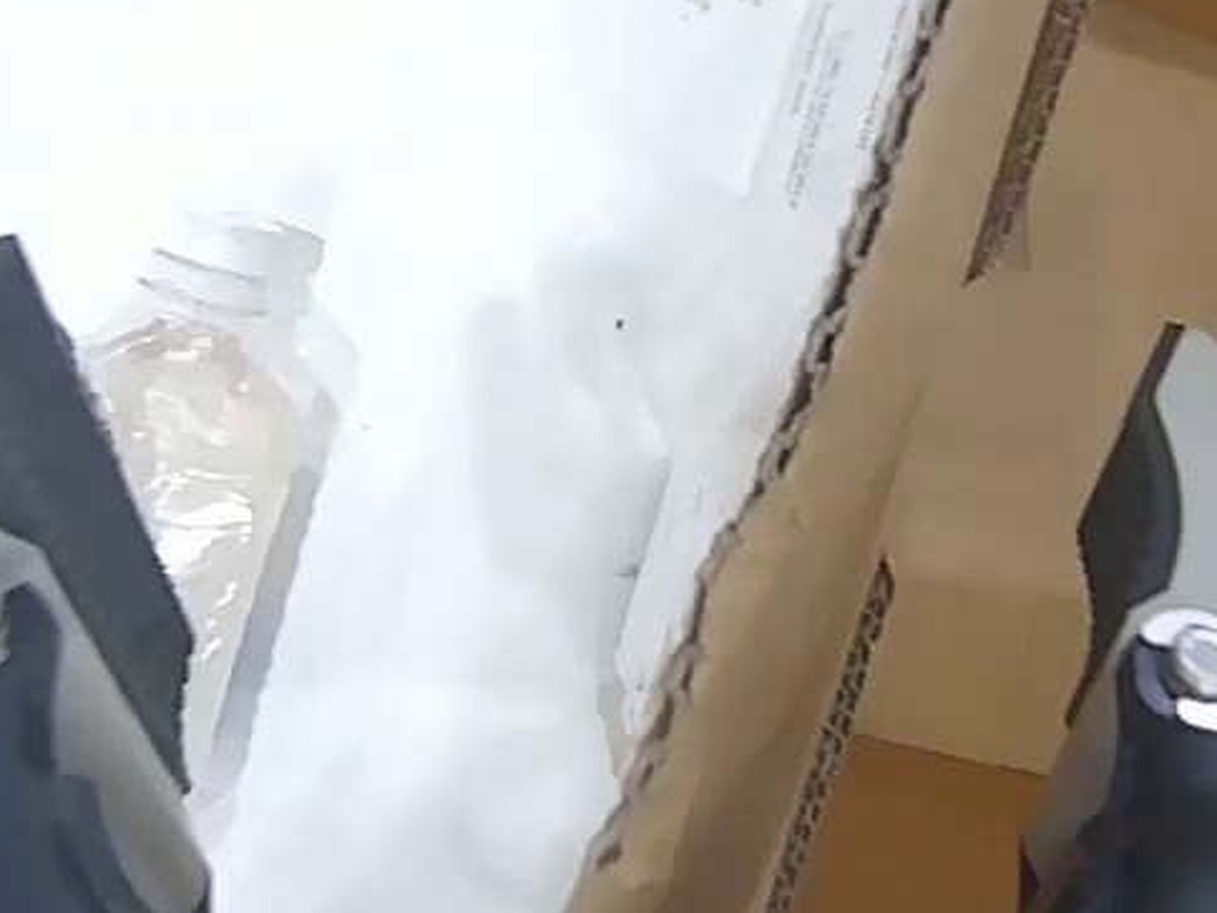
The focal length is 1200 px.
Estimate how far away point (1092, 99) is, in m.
0.329
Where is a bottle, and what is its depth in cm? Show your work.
Location: (212, 378)
Endpoints: (190, 219), (255, 705)
Span in the image = √((255 − 190)² + (705 − 219)²) = 490 px
Actual span ≈ 13.9 cm
Depth = focal length × actual span ÷ span in the image = 1200 × 13.9 ÷ 490 = 34.0 cm
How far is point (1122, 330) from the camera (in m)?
0.336
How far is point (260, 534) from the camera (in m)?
0.334
